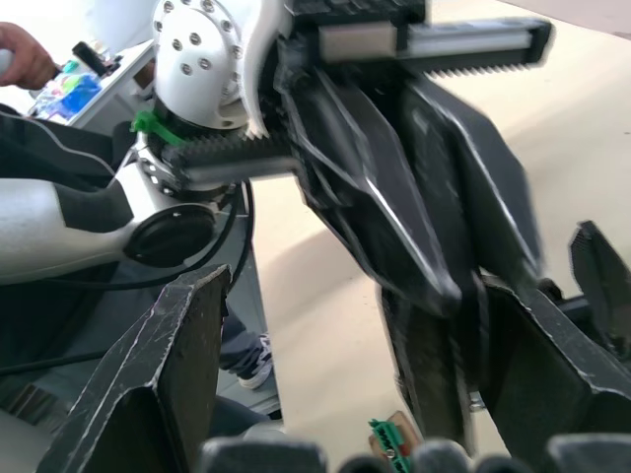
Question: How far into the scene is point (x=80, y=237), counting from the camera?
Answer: 264 millimetres

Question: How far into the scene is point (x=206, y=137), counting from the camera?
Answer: 225 millimetres

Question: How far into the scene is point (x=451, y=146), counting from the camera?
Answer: 78 millimetres

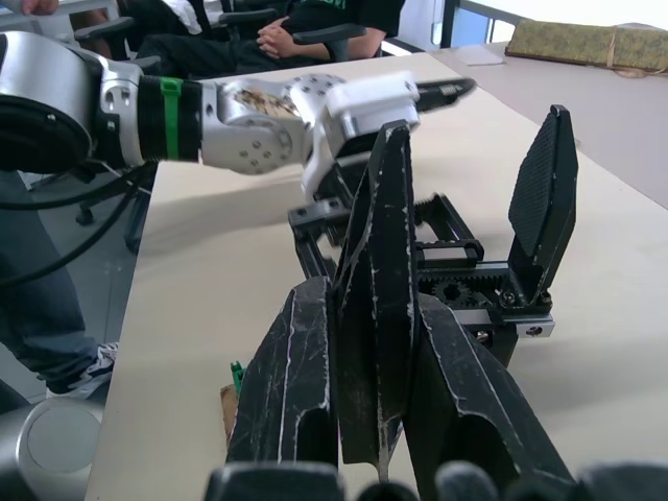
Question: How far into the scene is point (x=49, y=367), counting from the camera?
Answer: 914 millimetres

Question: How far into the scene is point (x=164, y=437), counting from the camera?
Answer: 187 millimetres

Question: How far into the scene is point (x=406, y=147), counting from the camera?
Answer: 77 millimetres

